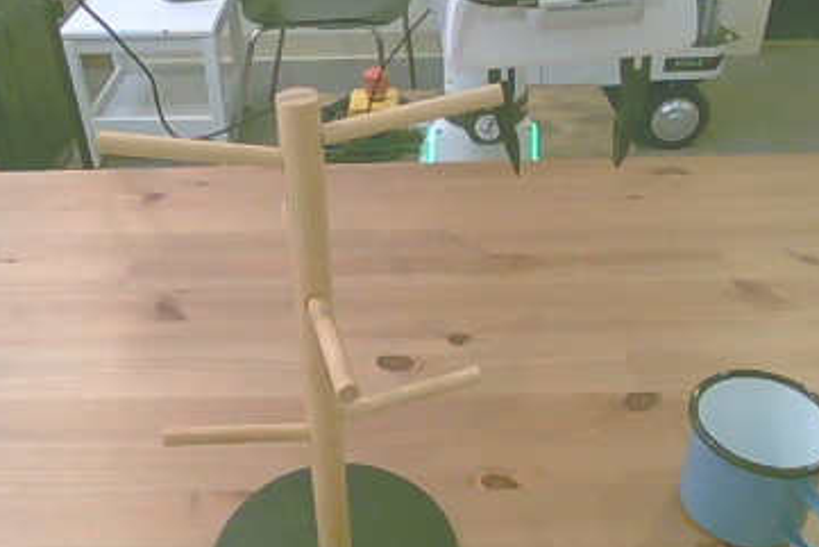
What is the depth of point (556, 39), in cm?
70.6
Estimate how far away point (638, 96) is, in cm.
73.3
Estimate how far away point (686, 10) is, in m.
0.694
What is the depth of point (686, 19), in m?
0.697
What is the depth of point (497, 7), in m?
0.698
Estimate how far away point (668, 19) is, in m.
0.697
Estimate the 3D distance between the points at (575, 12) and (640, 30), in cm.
5.5
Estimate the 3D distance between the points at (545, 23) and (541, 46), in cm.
1.8
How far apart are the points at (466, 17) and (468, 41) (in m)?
0.021
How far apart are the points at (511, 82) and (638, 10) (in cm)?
11.1
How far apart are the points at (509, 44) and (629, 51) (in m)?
0.097
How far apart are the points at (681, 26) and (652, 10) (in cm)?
2.8
